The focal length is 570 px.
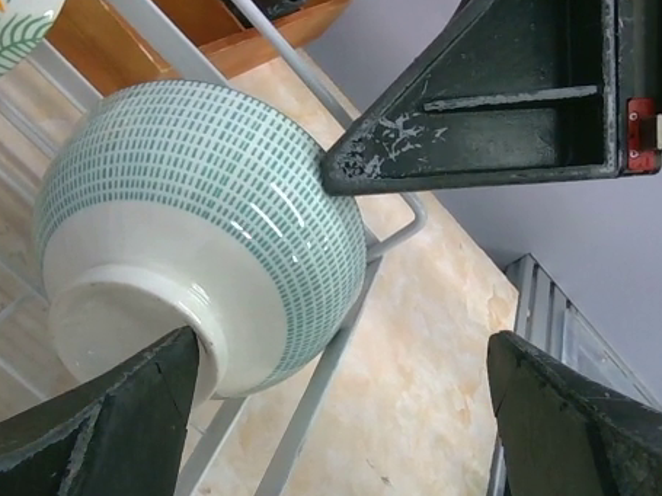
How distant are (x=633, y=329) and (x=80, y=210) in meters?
0.626

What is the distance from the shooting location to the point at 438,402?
1.303 feet

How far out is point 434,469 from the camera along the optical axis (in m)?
0.360

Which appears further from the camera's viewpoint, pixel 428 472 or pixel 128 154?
pixel 428 472

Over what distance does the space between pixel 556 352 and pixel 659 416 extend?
0.500 m

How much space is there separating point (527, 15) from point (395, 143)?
5.3cm

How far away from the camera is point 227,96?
165 millimetres

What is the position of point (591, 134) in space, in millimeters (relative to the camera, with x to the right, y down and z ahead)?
(73, -32, 158)

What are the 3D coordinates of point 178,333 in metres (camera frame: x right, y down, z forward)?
(-0.038, 0.021, 0.140)

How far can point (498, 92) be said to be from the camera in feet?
0.539

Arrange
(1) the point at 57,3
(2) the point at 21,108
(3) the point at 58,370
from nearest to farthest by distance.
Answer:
(1) the point at 57,3
(3) the point at 58,370
(2) the point at 21,108

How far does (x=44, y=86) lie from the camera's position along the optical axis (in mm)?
303

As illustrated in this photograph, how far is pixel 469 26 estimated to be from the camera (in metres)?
0.161

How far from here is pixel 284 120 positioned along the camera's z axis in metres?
0.169

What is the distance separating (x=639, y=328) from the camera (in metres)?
0.617

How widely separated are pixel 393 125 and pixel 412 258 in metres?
0.305

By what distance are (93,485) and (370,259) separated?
0.532 feet

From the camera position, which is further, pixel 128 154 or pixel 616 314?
pixel 616 314

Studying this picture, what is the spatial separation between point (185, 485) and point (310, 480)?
11.4 centimetres

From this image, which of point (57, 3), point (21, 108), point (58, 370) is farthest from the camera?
point (21, 108)

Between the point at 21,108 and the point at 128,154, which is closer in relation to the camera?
the point at 128,154

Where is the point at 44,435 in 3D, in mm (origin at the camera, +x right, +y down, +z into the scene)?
(-41, 27, 81)

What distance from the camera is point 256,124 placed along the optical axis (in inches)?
6.36
